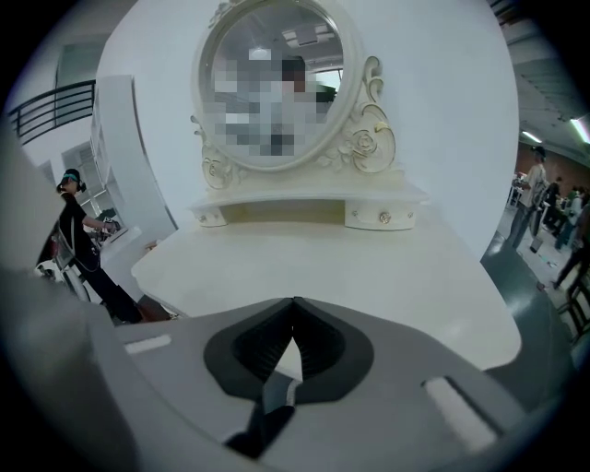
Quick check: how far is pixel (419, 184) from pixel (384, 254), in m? around 0.273 meters
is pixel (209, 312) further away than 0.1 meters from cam yes
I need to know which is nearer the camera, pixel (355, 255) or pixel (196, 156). pixel (355, 255)
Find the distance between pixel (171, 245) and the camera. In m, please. around 0.409 meters
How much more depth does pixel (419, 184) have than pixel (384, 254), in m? around 0.074 meters
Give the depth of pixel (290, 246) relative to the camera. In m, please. around 0.310 meters
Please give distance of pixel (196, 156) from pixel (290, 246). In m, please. around 0.592 meters
